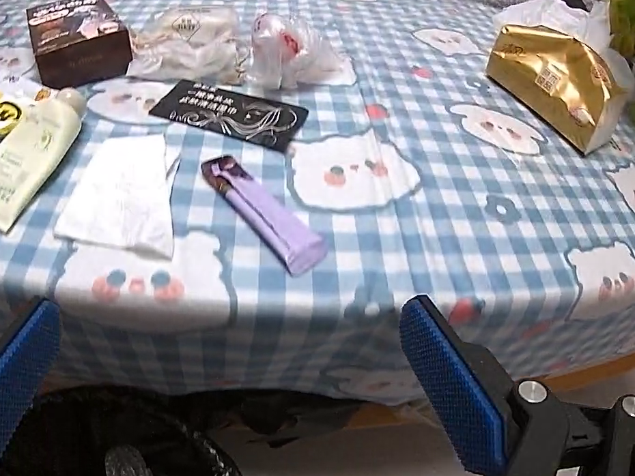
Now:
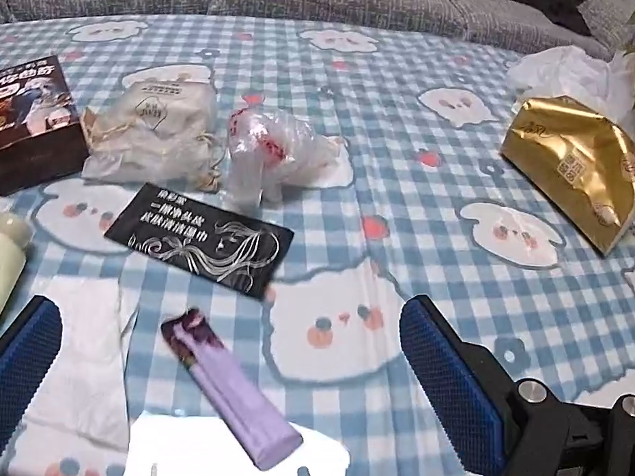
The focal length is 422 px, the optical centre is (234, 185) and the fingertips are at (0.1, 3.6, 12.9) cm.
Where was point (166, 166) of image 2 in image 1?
[200, 63]
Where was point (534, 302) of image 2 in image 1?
[520, 176]
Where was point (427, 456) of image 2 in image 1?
[437, 272]
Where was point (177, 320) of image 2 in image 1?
[214, 160]
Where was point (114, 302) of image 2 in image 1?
[160, 149]
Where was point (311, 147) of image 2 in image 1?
[320, 48]
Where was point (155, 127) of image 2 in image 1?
[189, 39]
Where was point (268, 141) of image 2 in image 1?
[286, 35]
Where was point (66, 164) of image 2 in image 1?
[112, 68]
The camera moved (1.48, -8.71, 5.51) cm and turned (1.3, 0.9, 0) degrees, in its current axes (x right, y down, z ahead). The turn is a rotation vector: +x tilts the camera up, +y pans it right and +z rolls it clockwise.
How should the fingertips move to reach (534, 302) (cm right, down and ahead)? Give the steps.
Match in image 1: (520, 176)
Lens distortion: too large to triangulate
Estimated depth ≈ 24.3 cm
Right of the camera ≈ 22.0 cm
Down from the camera ≈ 8.6 cm
Offset = (right, down, depth) − fingertips = (22.0, 8.6, 24.3) − (0.1, 3.6, 12.9) = (21.9, 5.0, 11.4) cm
Between the fingers? no
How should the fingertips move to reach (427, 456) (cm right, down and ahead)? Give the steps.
Match in image 1: (437, 272)
Lens distortion: too large to triangulate
Estimated depth ≈ 17.4 cm
Right of the camera ≈ 10.3 cm
Down from the camera ≈ 14.5 cm
Offset = (right, down, depth) − fingertips = (10.3, 14.5, 17.4) − (0.1, 3.6, 12.9) = (10.2, 10.9, 4.5) cm
Between the fingers? no
